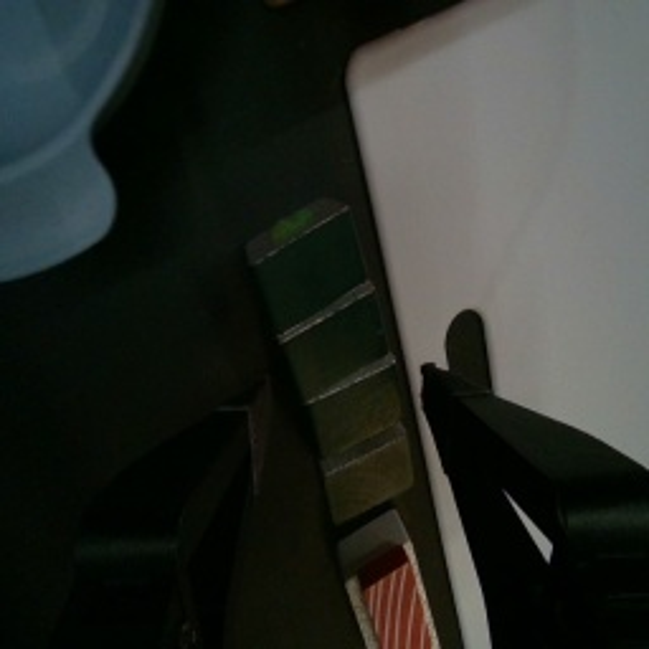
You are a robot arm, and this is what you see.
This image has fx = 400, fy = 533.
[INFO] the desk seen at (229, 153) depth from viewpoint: 138 millimetres
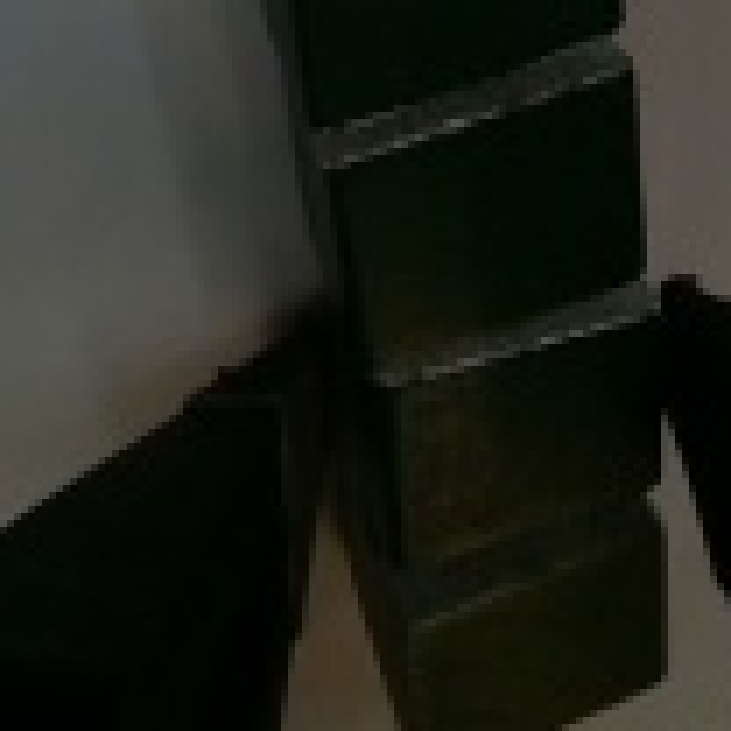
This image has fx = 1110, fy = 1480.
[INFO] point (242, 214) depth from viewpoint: 145 millimetres
